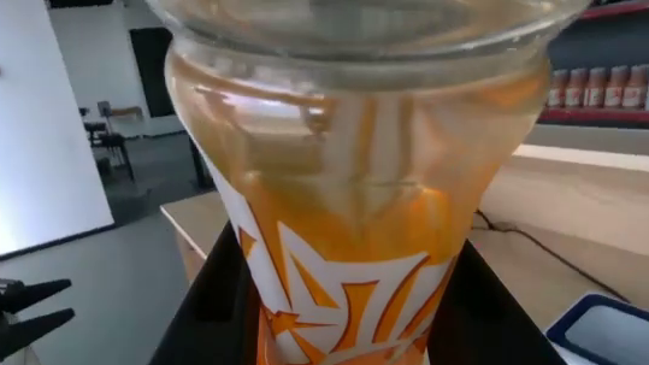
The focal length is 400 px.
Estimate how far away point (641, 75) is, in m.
1.666
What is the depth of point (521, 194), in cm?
72.0
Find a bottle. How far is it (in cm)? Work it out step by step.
Position in the image: (618, 77)
Edges: (610, 108), (621, 67)
Size in the image = √((621 - 610)² + (108 - 67)²) = 42 px
Actual size ≈ 18.6 cm
Distance from the camera = focal length × actual size / size in the image = 400 × 18.6 / 42 = 177.1 cm
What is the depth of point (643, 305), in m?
0.455
